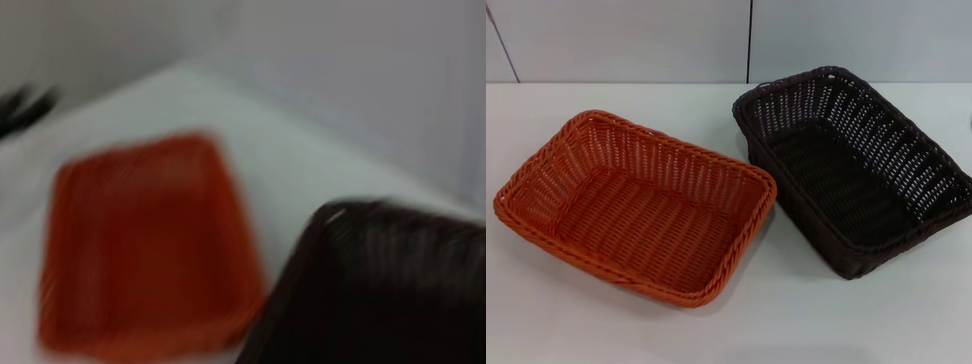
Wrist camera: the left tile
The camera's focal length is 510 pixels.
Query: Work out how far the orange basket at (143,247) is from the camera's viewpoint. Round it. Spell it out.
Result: sixty-two centimetres
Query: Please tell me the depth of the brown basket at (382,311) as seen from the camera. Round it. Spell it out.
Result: fifty centimetres
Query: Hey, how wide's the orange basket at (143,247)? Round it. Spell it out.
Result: twenty-one centimetres
